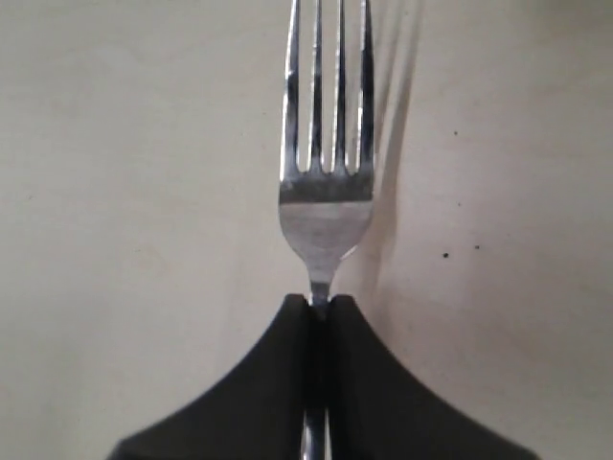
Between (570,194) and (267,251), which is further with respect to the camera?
(267,251)

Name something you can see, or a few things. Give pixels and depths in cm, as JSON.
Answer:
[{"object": "steel fork", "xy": [326, 205], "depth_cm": 12.3}, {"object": "pale table", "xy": [124, 193], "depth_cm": 18.4}]

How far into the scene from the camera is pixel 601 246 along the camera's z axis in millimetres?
129

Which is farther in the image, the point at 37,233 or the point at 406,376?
the point at 37,233

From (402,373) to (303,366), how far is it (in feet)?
0.057

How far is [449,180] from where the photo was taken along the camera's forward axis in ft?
0.471

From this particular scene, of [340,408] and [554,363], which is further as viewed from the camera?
[554,363]

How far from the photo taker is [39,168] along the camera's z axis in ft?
0.655

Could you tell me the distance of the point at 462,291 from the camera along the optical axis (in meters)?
0.140

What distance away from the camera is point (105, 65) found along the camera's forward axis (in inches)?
7.59

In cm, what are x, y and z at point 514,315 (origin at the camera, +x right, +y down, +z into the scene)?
(5.9, 3.0, 13.4)

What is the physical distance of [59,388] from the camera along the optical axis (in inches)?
7.32

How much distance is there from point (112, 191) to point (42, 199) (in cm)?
3.5

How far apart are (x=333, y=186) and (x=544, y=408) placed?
84mm

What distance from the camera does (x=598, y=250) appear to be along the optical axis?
12.9cm

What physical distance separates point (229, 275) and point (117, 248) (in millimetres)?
49

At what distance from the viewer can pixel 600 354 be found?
12.7 cm

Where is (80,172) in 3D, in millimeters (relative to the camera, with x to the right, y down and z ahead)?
(-91, -16, 192)
